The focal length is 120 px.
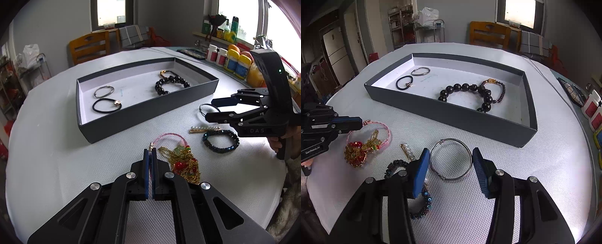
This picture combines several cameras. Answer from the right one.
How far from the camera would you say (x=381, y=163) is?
0.122m

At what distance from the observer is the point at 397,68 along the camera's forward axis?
244 mm

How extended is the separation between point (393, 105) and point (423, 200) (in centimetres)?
15.5

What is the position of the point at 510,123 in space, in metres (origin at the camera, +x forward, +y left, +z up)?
(0.109, -0.062, 0.000)

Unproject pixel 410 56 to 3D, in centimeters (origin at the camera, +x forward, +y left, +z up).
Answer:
(26.9, 10.9, 18.5)

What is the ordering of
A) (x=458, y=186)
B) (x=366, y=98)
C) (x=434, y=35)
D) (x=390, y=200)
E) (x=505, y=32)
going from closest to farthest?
(x=390, y=200) → (x=458, y=186) → (x=366, y=98) → (x=505, y=32) → (x=434, y=35)

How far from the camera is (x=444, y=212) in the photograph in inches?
3.53

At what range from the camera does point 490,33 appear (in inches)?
32.68

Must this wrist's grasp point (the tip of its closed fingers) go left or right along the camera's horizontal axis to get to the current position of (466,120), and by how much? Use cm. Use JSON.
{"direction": "right", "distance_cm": 1.8}

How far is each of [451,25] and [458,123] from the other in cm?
130.5

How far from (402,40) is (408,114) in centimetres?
255.9

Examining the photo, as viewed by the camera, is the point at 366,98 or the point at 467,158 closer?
the point at 467,158

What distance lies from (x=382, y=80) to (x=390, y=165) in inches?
7.79

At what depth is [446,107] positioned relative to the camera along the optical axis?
132 millimetres

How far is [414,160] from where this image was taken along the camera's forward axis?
125 mm

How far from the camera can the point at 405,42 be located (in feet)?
6.035

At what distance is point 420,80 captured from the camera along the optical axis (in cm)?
23.4

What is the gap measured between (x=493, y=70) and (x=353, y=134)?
1.019 feet

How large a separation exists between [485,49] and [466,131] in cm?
44.5

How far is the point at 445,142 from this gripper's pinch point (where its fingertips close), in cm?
2.0

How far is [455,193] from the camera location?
0.103 metres

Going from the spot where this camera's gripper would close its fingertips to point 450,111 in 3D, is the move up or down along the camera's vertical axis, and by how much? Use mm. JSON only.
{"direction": "up", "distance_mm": 50}

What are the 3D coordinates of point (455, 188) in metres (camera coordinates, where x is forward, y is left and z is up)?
(0.107, -0.006, -0.068)

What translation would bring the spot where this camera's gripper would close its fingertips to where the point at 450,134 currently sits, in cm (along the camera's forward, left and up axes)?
(2.0, 0.1, 2.1)

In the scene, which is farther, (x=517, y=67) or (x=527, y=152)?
(x=517, y=67)

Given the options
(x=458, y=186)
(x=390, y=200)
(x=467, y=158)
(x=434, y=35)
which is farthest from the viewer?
(x=434, y=35)

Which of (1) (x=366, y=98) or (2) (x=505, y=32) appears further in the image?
(2) (x=505, y=32)
